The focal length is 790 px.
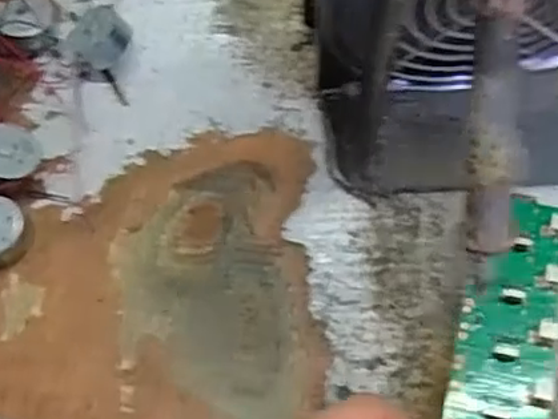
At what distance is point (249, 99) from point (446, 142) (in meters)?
0.080

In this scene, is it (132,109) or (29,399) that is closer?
(29,399)

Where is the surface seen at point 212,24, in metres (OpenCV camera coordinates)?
(-0.028, -0.078, 0.330)

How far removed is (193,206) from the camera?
0.302 m

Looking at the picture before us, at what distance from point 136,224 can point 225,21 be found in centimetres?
9.6

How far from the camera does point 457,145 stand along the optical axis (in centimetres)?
29.9

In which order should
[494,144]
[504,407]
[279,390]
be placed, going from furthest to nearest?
[279,390]
[504,407]
[494,144]

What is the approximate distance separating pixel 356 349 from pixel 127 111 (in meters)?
0.130

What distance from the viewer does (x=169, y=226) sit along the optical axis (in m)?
0.300

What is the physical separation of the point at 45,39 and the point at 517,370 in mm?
222

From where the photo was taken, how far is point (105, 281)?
0.953 ft

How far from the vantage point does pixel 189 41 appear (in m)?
0.326

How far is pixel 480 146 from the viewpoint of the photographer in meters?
0.192

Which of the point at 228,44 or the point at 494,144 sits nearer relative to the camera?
the point at 494,144

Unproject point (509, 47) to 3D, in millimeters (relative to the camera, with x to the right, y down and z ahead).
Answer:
(54, -38, 183)

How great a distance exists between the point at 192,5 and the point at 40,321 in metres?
0.144

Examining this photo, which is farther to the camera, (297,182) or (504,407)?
(297,182)

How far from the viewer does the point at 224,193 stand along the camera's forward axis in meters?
0.304

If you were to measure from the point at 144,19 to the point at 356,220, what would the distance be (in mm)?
124

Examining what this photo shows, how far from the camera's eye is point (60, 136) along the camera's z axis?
30.9 cm

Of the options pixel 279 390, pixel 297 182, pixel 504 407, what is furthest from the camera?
pixel 297 182

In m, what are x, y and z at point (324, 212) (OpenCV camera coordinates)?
(0.017, 0.001, 0.298)

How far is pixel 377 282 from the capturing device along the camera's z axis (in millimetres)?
288
